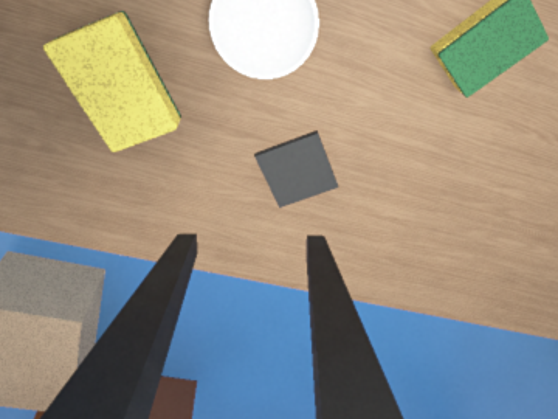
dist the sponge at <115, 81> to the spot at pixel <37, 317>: 116.6 cm
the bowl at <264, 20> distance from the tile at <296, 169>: 16.3 cm
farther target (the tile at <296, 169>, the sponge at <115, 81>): the tile
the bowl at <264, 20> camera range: 40.0 cm
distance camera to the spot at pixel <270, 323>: 174.1 cm
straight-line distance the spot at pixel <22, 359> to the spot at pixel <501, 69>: 157.3 cm
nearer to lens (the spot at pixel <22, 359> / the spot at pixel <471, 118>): the spot at pixel <471, 118>
